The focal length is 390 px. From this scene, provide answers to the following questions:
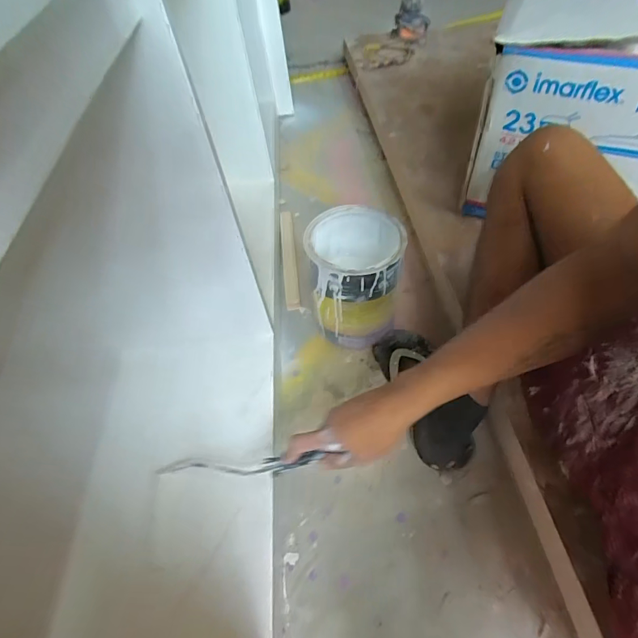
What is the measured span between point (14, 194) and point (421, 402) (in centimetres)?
50.1

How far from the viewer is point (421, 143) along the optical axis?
97.2 cm

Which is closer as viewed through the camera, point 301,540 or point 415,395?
point 415,395

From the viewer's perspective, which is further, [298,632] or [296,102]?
[296,102]

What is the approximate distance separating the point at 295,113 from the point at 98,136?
992mm

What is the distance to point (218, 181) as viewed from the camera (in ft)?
1.506

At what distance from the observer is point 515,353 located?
396 millimetres

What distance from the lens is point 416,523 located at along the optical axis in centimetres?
55.9

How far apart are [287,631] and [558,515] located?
0.366 meters

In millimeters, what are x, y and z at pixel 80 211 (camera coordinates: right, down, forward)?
(-271, -125, 484)

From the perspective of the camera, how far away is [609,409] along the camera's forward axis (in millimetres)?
433

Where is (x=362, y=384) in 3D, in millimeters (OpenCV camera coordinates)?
(82, 117, 703)

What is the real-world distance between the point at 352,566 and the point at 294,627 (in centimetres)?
9.7

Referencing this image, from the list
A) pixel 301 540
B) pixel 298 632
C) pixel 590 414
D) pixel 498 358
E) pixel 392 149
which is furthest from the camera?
pixel 392 149

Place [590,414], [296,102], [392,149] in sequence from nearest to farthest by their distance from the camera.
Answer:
[590,414] → [392,149] → [296,102]

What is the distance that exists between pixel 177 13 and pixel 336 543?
103.1 cm

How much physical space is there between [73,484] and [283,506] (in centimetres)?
29.1

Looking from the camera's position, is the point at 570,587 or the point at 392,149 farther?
the point at 392,149

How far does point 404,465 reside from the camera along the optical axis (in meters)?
0.601

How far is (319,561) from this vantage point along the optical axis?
1.795 ft

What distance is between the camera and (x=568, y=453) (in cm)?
47.6

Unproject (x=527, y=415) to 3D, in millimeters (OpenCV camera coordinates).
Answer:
(295, 136, 531)

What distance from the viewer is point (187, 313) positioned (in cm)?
61.7
